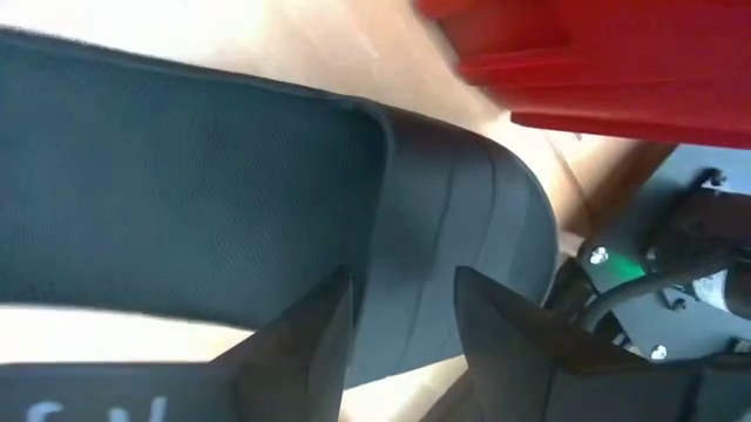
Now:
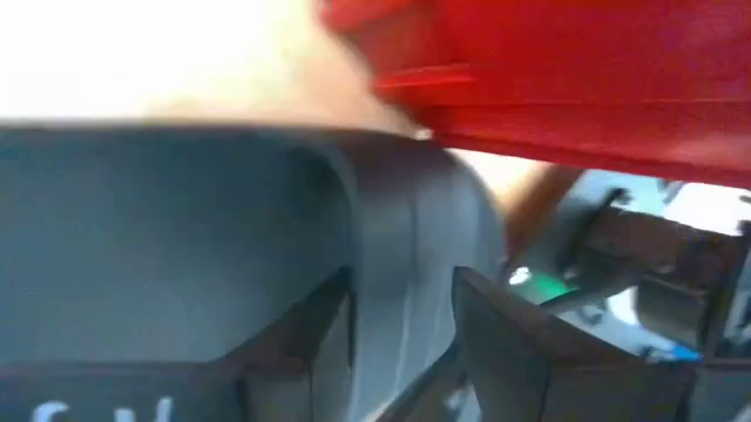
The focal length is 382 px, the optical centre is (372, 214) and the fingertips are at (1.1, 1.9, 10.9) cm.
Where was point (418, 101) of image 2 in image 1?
[501, 84]
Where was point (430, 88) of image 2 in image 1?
[515, 71]
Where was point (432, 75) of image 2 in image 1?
[518, 59]
